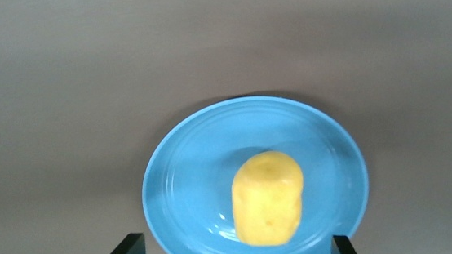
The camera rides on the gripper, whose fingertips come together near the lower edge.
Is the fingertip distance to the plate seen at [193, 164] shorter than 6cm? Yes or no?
No
